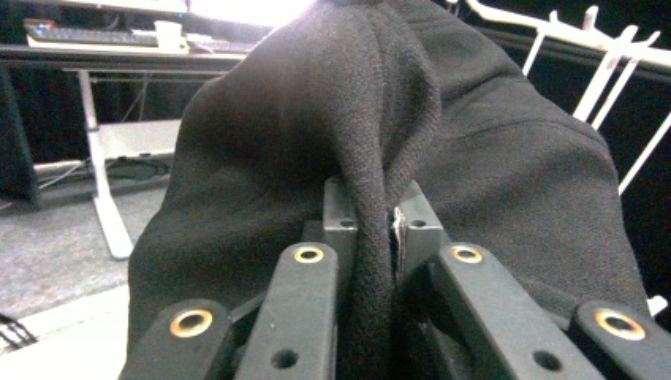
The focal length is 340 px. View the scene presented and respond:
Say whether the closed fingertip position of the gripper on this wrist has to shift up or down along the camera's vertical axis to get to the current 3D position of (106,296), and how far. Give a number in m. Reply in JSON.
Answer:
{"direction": "down", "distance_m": 0.351}

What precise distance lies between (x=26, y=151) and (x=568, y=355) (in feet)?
5.437

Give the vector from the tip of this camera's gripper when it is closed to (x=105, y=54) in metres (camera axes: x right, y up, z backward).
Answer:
(-0.597, 0.354, -0.755)

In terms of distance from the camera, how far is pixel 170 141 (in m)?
1.636

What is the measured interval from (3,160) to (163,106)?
2.339 feet

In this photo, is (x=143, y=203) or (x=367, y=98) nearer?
(x=367, y=98)

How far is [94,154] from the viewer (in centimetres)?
139.8

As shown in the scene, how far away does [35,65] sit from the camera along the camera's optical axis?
774 millimetres

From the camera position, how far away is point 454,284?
0.213ft

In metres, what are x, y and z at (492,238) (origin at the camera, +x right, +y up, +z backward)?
(0.056, -0.017, -0.122)

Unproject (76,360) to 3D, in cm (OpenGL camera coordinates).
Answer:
(-28.8, -18.9, -37.9)

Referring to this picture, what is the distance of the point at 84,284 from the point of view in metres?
1.179

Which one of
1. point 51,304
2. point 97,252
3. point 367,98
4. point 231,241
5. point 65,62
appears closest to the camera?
point 367,98

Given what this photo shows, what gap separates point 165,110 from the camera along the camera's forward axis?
180.9 cm

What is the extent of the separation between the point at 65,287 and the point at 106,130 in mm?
644

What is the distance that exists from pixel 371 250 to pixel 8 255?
1.666m

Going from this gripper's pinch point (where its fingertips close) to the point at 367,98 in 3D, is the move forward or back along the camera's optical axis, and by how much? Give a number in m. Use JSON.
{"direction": "back", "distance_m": 0.022}

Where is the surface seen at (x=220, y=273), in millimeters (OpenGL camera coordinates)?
(-38, -27, -113)

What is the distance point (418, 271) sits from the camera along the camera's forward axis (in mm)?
81

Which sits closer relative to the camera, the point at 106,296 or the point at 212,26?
the point at 106,296

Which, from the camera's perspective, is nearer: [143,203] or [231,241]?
[231,241]

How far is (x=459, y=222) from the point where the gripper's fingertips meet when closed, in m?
0.037

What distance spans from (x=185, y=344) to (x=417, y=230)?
0.051m

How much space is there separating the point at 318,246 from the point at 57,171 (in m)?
2.137

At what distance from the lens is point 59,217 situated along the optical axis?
1.449 m

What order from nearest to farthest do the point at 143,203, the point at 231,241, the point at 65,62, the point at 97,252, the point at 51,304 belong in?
the point at 231,241 → the point at 65,62 → the point at 51,304 → the point at 97,252 → the point at 143,203

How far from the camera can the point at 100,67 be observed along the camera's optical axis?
87.2 centimetres
